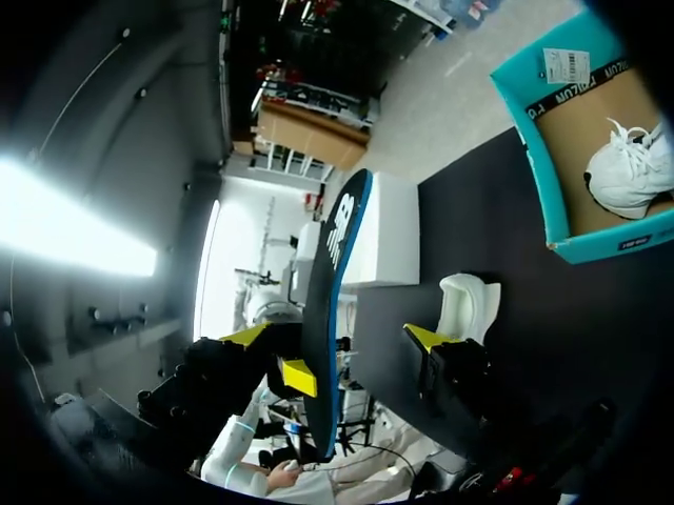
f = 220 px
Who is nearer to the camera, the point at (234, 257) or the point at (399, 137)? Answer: the point at (399, 137)
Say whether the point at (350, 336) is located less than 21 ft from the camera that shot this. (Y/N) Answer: Y
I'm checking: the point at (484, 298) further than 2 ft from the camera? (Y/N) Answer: N
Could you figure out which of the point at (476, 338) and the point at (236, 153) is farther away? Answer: the point at (236, 153)
